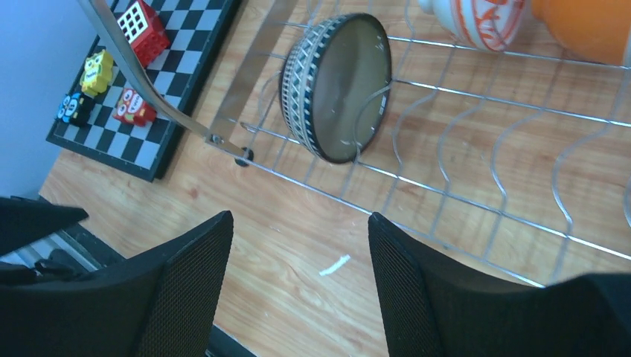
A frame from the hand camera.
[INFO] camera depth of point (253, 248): 34.3 centimetres
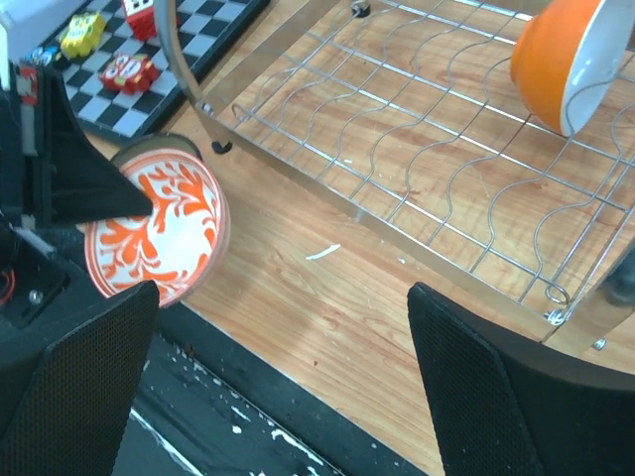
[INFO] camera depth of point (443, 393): 11.5 centimetres
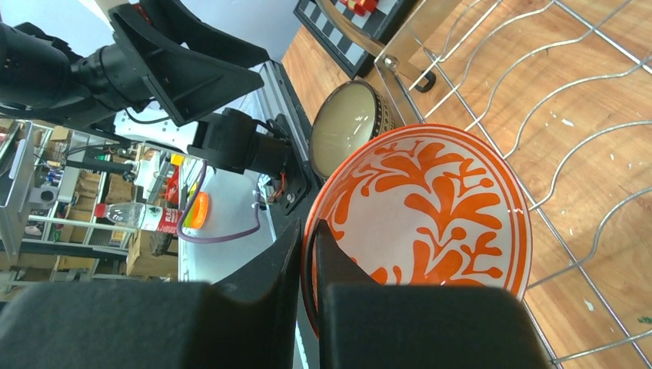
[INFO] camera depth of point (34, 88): 27.1 centimetres
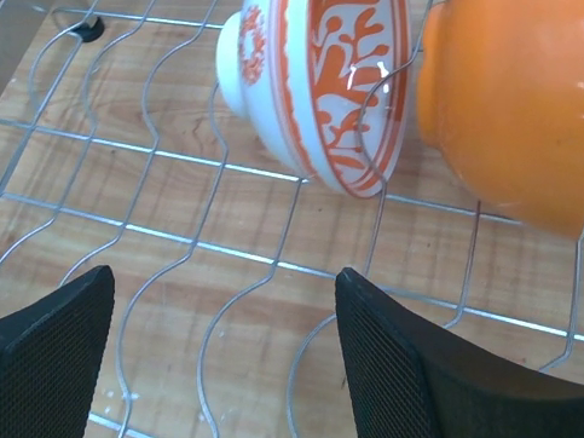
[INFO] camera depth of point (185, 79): 33.1 centimetres
